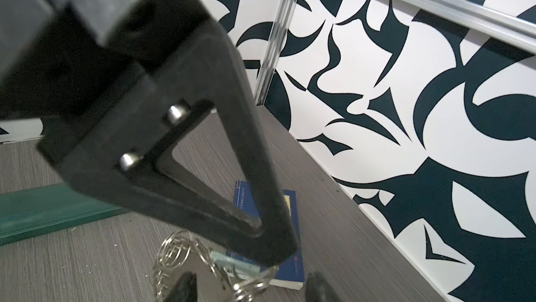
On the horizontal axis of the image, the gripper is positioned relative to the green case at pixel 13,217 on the right.
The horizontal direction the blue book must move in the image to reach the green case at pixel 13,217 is left.
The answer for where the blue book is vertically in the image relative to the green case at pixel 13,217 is down.
